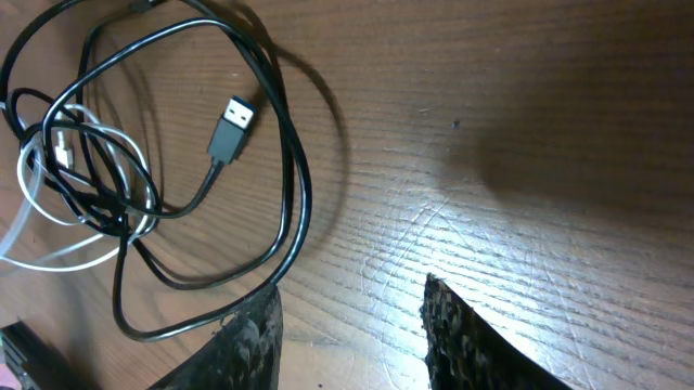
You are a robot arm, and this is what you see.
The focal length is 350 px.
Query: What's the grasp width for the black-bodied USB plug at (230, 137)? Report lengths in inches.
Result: 0.6 inches
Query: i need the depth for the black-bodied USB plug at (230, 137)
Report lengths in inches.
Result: 6.8 inches
